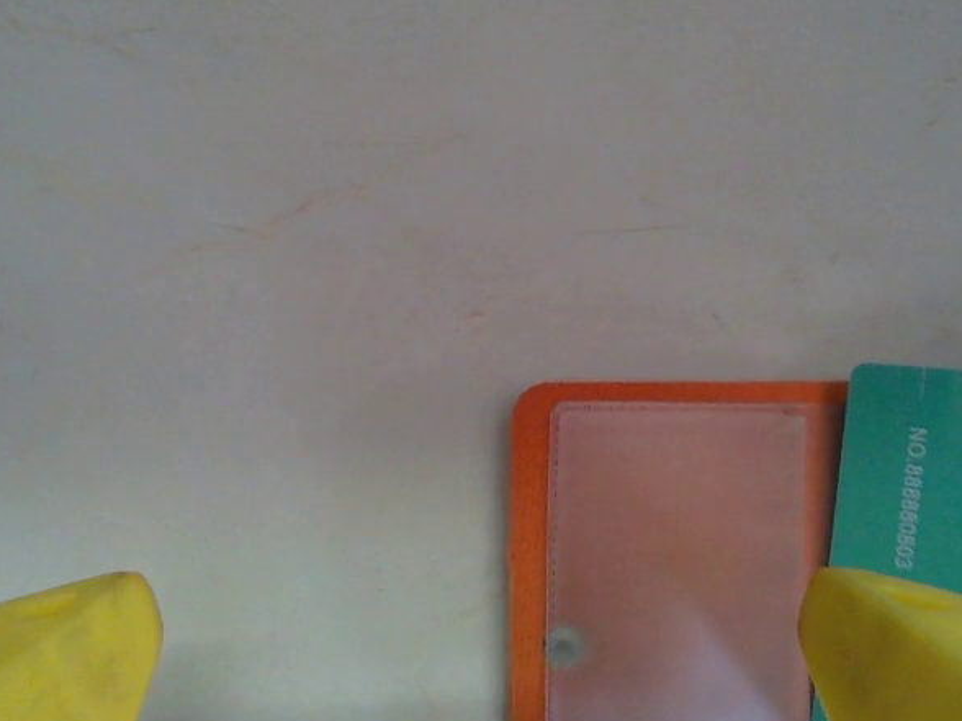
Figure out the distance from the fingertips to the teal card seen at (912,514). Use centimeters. 9.1
